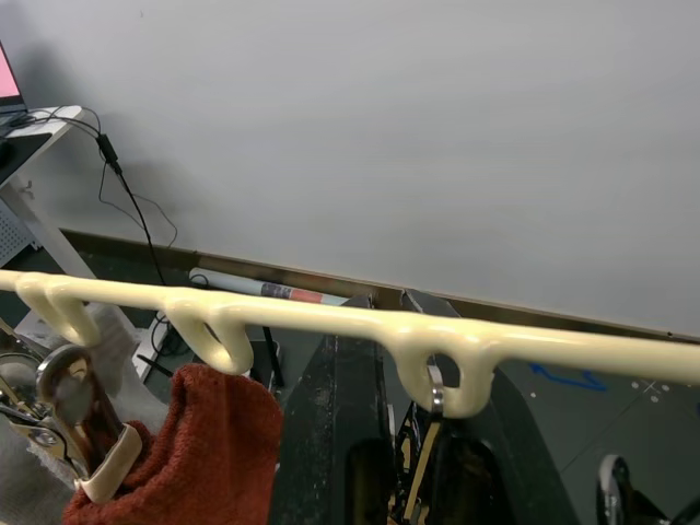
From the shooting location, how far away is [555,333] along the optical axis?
6.6cm

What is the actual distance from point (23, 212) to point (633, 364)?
1.13 metres

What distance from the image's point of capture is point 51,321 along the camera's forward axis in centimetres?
7.9

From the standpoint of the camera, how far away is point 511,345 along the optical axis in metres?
0.06

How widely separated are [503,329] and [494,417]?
1.4 cm

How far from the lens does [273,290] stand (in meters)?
1.19

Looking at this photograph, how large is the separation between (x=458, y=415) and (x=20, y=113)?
119.9 centimetres

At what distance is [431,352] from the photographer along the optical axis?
6.5 cm

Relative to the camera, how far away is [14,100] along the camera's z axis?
930 millimetres

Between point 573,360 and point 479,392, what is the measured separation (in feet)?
0.05

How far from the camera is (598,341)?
6.6cm

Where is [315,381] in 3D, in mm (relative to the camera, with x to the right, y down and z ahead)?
(-6, 19, 68)

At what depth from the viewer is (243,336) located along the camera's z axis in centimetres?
7.2

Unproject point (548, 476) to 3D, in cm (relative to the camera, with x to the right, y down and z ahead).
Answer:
(2.9, 3.2, 6.2)

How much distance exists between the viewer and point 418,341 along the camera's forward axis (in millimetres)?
65

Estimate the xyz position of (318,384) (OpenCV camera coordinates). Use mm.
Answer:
(-5, 20, 67)

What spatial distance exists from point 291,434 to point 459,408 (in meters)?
0.03

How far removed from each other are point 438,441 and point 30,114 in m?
1.18
